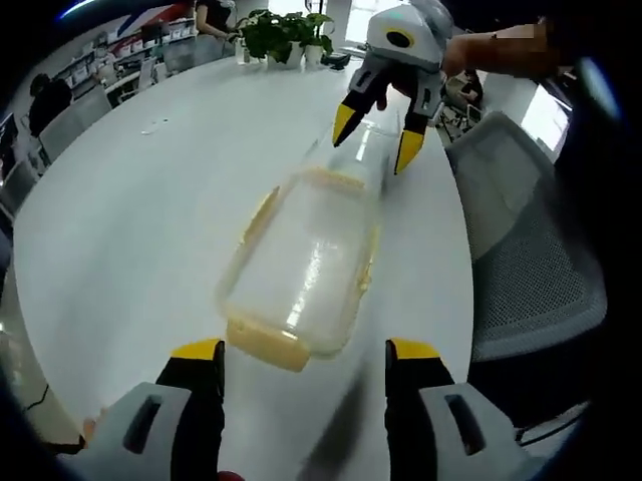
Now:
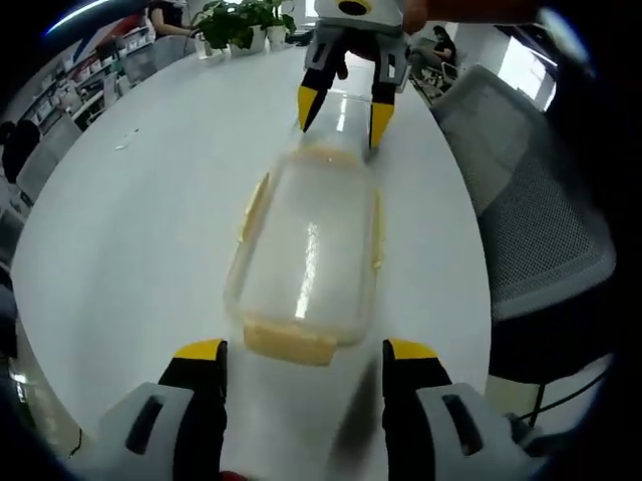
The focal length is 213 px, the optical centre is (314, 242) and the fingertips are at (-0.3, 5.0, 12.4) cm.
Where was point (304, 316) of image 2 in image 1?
[285, 321]
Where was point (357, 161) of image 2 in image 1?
[367, 190]
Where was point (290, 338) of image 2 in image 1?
[268, 339]
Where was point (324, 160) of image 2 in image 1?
[336, 183]
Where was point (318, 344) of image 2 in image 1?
[294, 349]
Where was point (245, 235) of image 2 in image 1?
[246, 239]
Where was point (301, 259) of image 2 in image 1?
[297, 270]
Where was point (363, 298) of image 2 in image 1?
[345, 314]
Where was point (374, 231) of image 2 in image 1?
[368, 256]
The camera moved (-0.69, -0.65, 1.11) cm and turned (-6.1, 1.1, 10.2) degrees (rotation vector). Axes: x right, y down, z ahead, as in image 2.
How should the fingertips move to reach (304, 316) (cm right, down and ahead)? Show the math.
Same point in image 1: (285, 321)
Lens distortion: too large to triangulate
Depth ≈ 14.7 cm
Right of the camera ≈ -0.7 cm
Down from the camera ≈ 5.3 cm
Offset = (right, down, depth) - fingertips = (-0.7, 5.3, 14.7) - (-0.3, 5.0, 12.4) = (-0.4, 0.3, 2.3) cm
Between the fingers? no
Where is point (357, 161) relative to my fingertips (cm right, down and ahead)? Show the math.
Same point in image 1: (367, 190)
Lens distortion: small
With the camera's turn undone = (367, 190) rotated by (6.1, -1.1, -10.2) degrees = (352, 157)
Disparity in x = 352 - 357 = -5 px, too small to triangulate
Depth ≈ 22.6 cm
Right of the camera ≈ 4.9 cm
Down from the camera ≈ -9.2 cm
Offset = (right, down, depth) - fingertips = (4.9, -9.2, 22.6) - (-0.3, 5.0, 12.4) = (5.2, -14.2, 10.2) cm
Between the fingers? no
